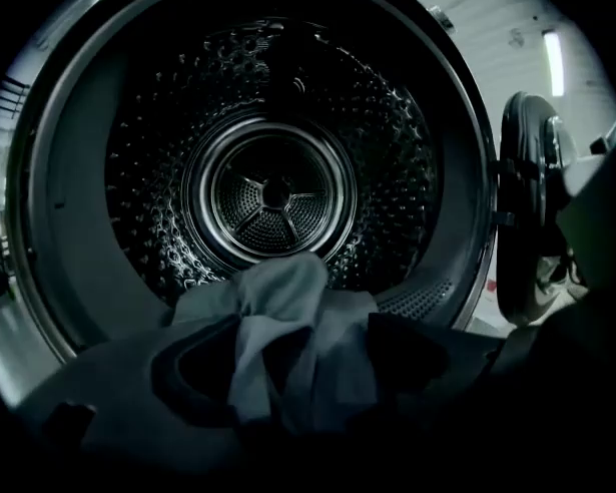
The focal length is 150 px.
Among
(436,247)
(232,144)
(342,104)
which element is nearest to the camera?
(436,247)

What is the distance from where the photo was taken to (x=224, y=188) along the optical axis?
1.426 ft

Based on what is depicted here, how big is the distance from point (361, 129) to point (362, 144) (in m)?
0.05

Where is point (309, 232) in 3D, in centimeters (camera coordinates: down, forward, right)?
(-5.0, 55.5, 0.4)

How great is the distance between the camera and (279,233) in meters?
0.53

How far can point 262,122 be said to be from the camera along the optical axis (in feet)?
1.29

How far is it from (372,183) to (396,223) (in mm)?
172

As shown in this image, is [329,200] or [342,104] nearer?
[342,104]

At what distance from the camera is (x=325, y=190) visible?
538 millimetres

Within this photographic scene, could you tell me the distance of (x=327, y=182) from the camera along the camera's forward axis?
0.53 metres

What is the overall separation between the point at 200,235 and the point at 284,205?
291 mm

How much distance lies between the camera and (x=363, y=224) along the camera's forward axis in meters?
0.51

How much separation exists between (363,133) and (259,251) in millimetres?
512

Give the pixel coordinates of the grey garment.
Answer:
(284, 309)

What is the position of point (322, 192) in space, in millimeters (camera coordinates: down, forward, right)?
(-198, 537, 52)

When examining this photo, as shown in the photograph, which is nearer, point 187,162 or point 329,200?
point 187,162

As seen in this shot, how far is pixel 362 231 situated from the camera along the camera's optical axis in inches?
19.84

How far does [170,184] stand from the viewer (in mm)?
320
